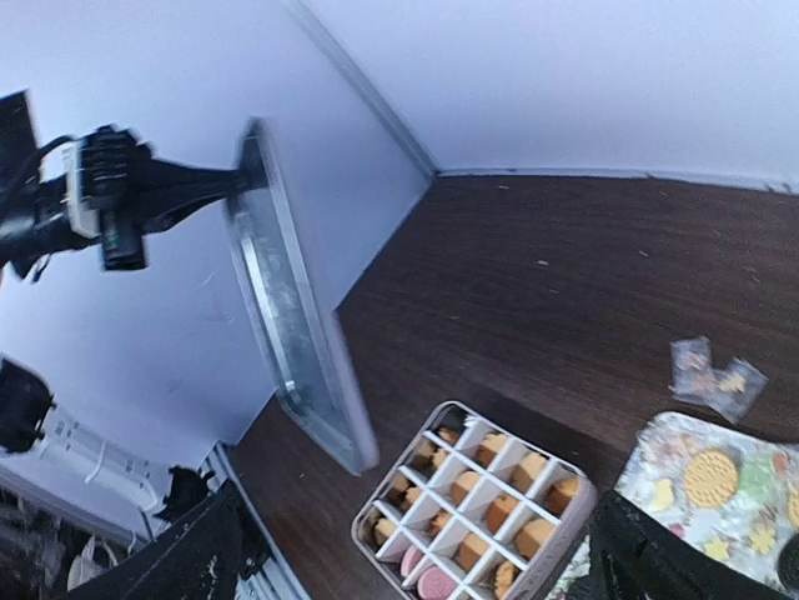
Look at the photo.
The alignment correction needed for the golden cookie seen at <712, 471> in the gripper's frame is 24 cm to the right and 15 cm down.
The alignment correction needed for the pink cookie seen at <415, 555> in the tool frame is 1 cm to the right and 27 cm down.
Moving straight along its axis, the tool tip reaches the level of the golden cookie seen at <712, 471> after 12 cm.
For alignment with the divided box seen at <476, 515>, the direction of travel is right.
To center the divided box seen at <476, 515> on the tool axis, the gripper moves 6 cm to the right and 24 cm down.
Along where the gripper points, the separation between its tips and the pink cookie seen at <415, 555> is 16 cm.
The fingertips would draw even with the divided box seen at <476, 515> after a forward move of 18 cm.
